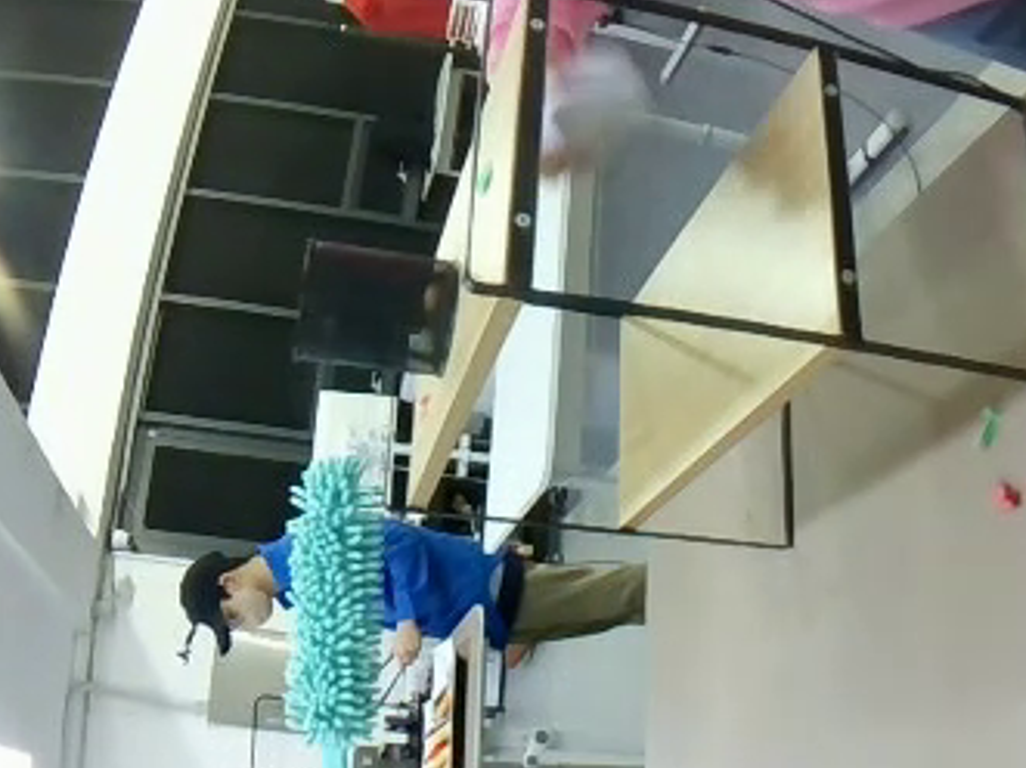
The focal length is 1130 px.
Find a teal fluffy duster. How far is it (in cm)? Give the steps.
Position in the image: (336, 531)
Endpoints: (294, 601), (378, 602)
Size in pixels = √((378 − 294)² + (602 − 601)²) = 84 px
Actual size ≈ 7.9 cm
Depth = focal length × actual size / size in pixels = 1130 × 7.9 / 84 = 106.3 cm
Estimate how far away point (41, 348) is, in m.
5.210
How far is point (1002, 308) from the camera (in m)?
0.697
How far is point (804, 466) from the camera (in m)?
0.952
